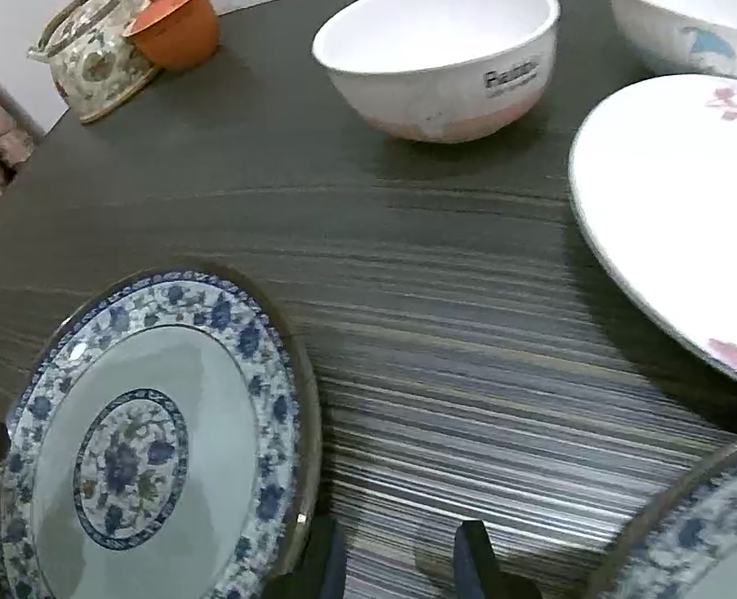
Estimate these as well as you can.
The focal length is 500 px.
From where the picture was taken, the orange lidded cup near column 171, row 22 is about 37.2 centimetres away.
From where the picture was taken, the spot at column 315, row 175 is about 26.1 centimetres away.
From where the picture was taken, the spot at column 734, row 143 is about 18.3 centimetres away.
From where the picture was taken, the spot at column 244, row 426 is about 18.2 centimetres away.
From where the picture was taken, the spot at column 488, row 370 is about 17.1 centimetres away.
